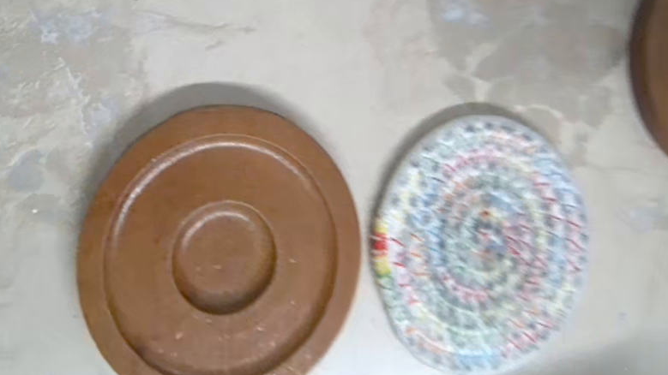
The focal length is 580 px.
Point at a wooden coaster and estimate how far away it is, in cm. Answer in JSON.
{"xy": [217, 258], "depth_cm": 21.9}
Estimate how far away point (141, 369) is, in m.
0.207
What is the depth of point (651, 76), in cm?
26.3
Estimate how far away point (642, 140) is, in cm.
27.1
